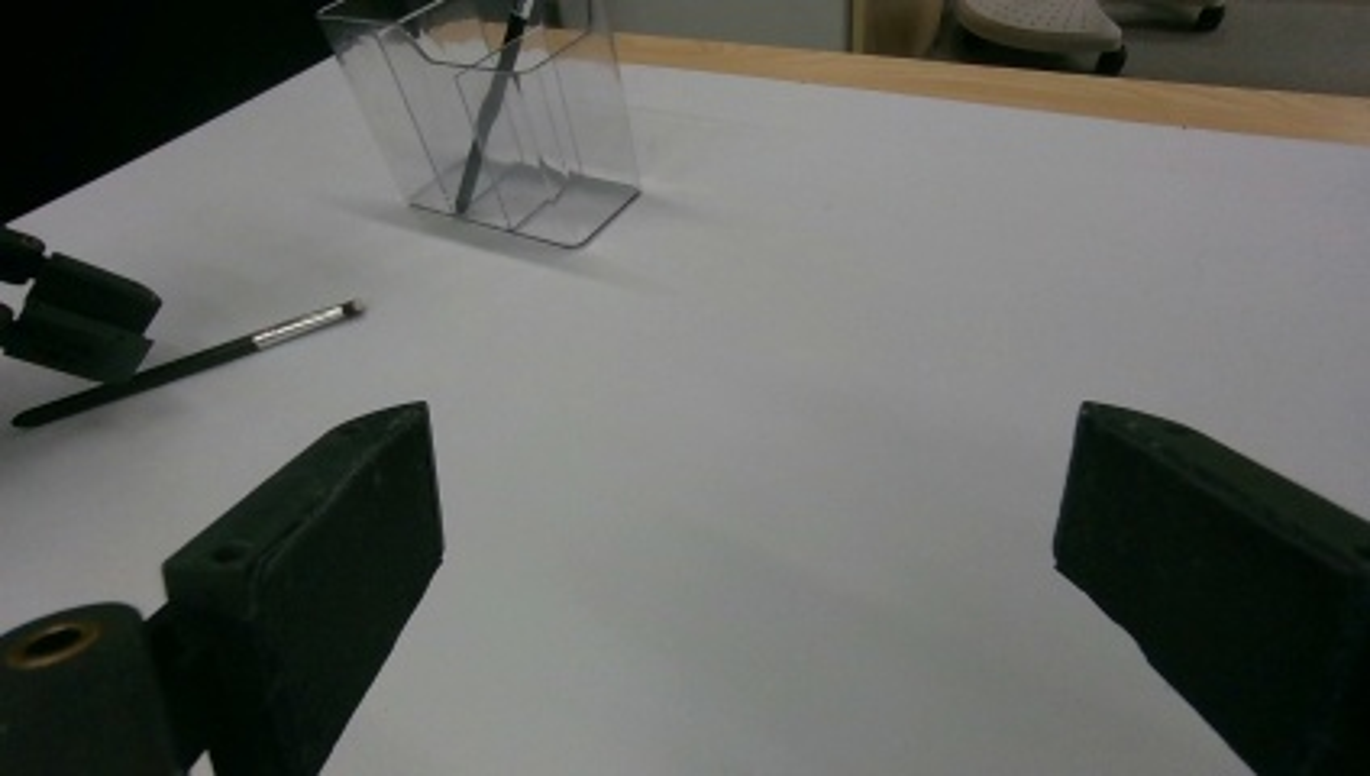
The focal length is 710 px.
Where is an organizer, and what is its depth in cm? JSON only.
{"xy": [554, 147], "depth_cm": 30.1}
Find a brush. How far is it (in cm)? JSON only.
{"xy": [198, 363], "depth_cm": 30.8}
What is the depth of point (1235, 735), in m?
0.073
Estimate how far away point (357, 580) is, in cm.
7.2
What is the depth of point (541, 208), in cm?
32.5
